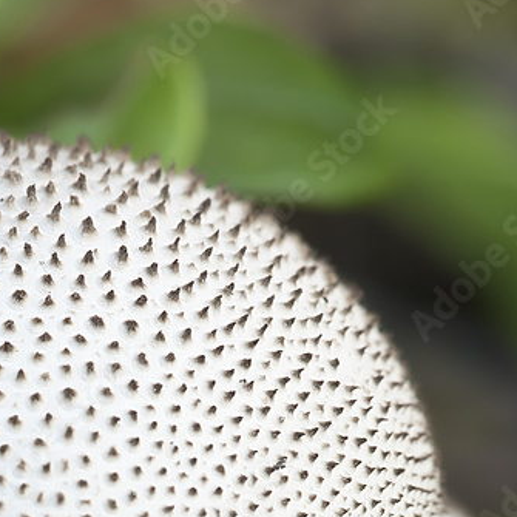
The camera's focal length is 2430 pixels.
Straight-line distance, point (230, 398) to the green leaf at (241, 105): 0.050 m.
The depth of the green leaf at (241, 105) minus the depth of point (84, 476) comes out to 0.048 m.
Comparing point (230, 398) and point (273, 68), the smaller distance from the camera belongs to point (230, 398).
In this image, the depth of point (266, 111) is roughly 0.153 m.
